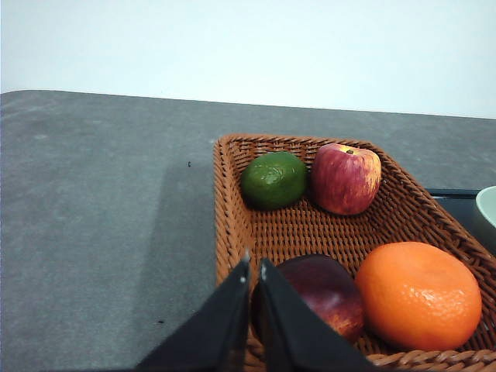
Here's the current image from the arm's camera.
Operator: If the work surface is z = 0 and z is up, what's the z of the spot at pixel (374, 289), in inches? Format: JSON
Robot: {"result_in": 2.2}
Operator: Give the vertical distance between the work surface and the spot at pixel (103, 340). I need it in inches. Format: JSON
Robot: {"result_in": 0.0}
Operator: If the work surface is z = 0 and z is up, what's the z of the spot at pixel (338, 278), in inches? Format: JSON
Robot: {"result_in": 2.7}
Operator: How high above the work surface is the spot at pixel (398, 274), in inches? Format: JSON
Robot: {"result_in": 2.7}
